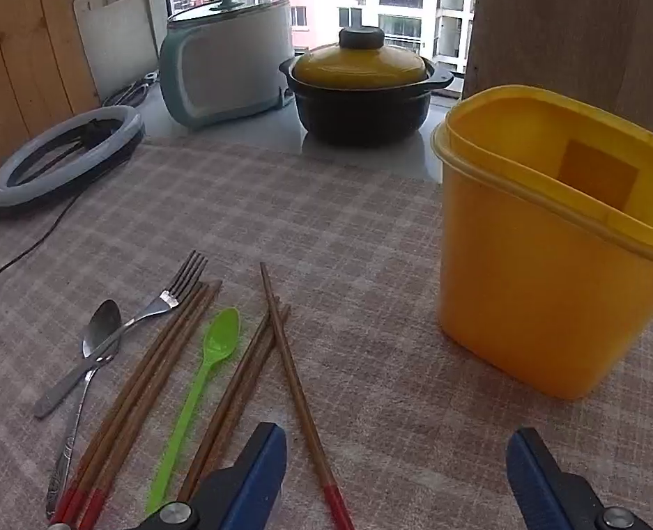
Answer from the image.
Camera-to-spot at pixel (231, 247) range in centimetres? Number only. 35.4
The spot at pixel (96, 448) vs the spot at pixel (72, 325), which is nearer the lens? spot at pixel (96, 448)
Is the spot at pixel (468, 79) less than 20 cm from the camera? no
farther from camera: the spot at pixel (143, 504) than the spot at pixel (416, 368)? no
